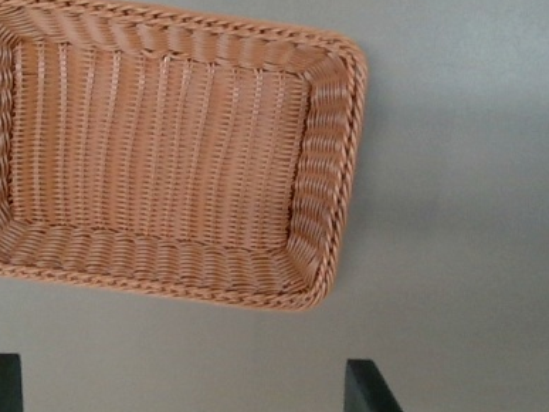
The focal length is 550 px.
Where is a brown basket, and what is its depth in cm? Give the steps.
Pixel: (139, 147)
Edge pixels: (128, 290), (164, 8)
Span in the image = √((164 − 128)² + (290 − 8)²) = 284 px
Actual span ≈ 24.4 cm
Distance from the camera = focal length × actual span / span in the image = 550 × 24.4 / 284 = 47.3 cm
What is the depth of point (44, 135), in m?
0.518
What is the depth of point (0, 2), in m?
0.440
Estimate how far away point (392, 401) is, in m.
0.125
